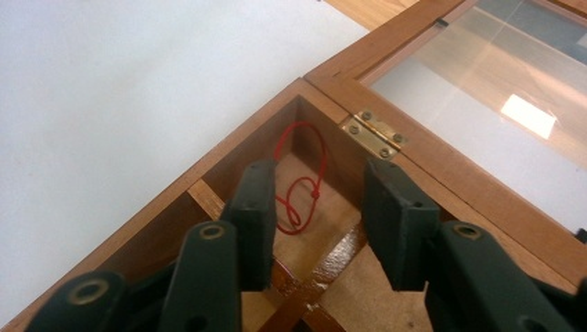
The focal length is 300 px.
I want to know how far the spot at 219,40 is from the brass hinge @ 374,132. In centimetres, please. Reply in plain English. About 15.0 centimeters.
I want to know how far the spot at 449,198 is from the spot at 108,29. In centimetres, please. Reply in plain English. About 25.7 centimeters.
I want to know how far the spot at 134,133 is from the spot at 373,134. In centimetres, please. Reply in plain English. About 14.9 centimeters.
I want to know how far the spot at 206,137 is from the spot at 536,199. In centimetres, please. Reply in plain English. About 19.6 centimeters.
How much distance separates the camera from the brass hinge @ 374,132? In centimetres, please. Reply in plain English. I'd say 12.5 centimeters.
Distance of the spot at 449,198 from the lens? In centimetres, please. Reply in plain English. Close to 11.2 centimeters.
